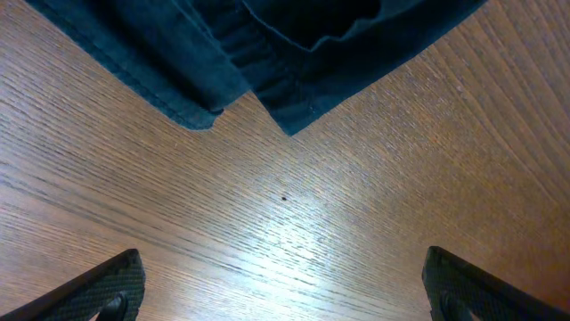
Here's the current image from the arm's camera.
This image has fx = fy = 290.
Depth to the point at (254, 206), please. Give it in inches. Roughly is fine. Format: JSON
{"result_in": 6}

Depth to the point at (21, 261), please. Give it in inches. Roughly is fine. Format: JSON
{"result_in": 6}

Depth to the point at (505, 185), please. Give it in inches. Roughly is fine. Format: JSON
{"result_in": 7}

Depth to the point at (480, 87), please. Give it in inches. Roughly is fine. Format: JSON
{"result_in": 6}

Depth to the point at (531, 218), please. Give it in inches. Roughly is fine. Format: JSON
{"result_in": 8}

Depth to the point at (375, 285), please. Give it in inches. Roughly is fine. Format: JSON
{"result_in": 9}

